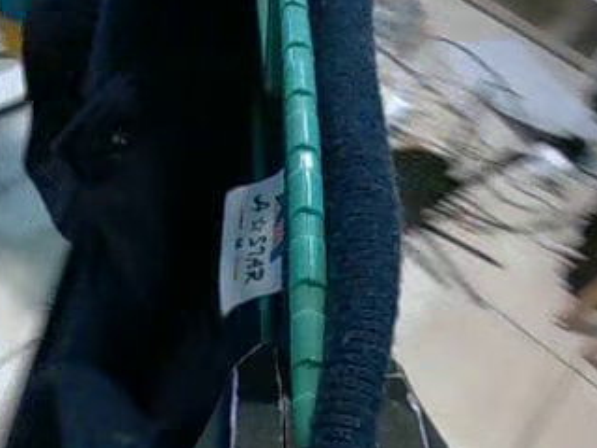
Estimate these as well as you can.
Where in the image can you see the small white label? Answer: (x=254, y=247)
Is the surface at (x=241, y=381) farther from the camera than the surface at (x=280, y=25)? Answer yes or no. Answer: no
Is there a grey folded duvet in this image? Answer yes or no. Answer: no
